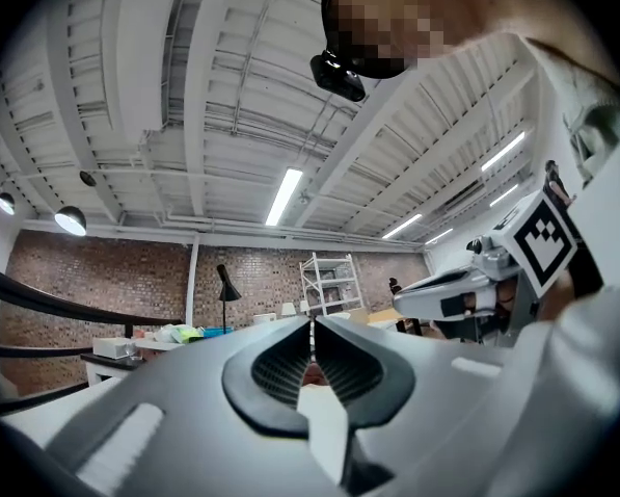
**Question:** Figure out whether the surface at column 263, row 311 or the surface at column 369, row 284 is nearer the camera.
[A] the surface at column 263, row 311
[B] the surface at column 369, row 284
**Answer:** [A]

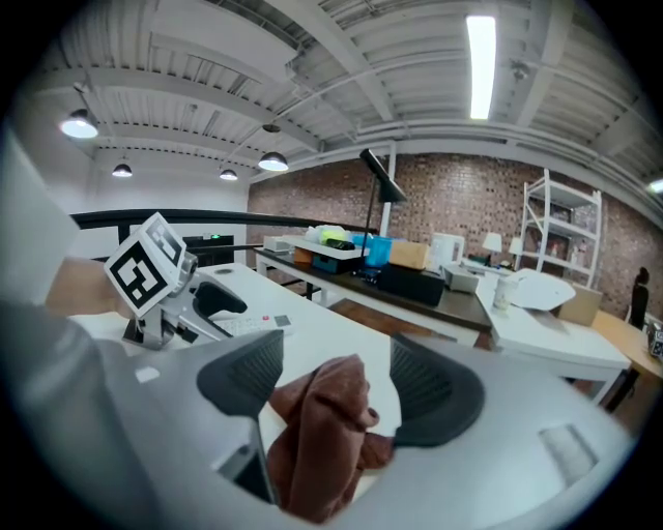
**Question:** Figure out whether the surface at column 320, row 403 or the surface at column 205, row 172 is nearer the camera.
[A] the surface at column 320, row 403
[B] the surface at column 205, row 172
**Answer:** [A]

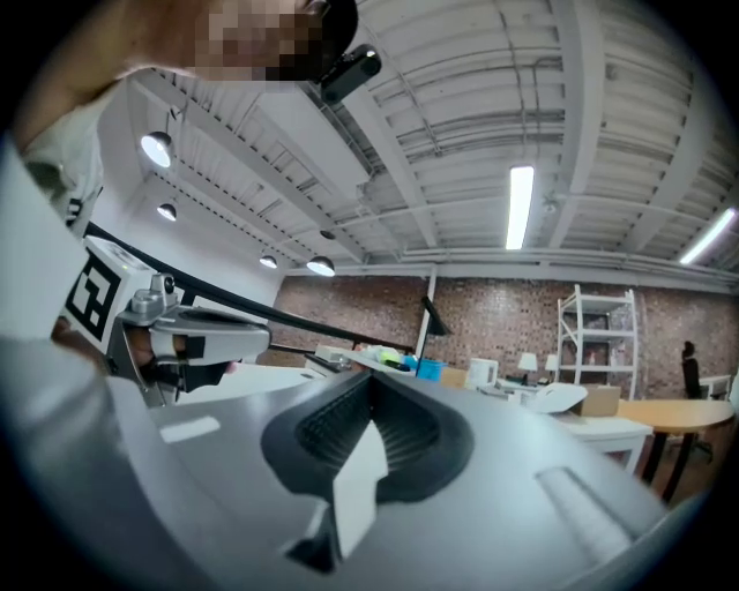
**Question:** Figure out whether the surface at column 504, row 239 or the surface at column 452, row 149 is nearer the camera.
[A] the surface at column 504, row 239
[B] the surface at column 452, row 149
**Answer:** [B]

